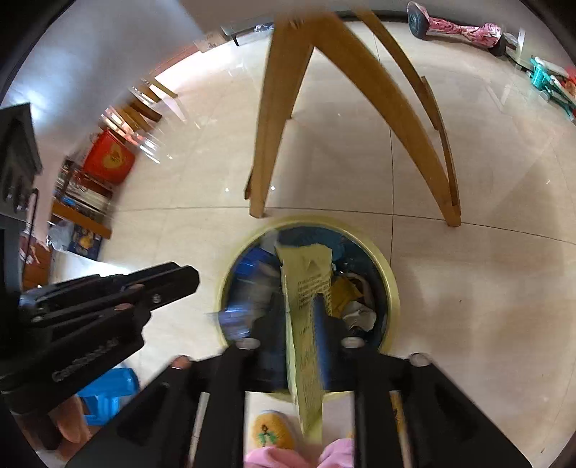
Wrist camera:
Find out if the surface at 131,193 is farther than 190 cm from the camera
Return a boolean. False
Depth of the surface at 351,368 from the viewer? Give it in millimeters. 65 mm.
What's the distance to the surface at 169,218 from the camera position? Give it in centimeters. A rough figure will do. 74 cm.
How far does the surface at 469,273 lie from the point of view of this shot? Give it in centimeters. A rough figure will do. 39 cm.
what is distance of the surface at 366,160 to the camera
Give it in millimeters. 555 mm.
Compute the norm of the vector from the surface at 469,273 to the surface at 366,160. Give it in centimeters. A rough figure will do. 40 cm.
